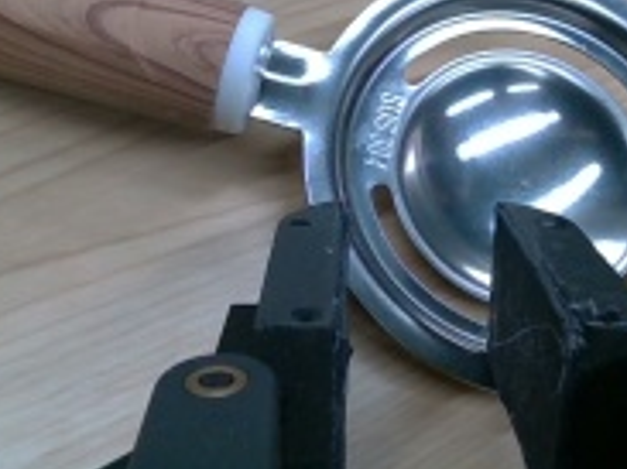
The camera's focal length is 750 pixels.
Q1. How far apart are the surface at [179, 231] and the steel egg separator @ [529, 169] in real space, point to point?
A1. 5.4 cm

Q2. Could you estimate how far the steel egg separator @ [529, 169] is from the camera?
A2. 11.1 cm

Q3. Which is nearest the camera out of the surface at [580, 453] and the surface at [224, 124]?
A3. the surface at [580, 453]

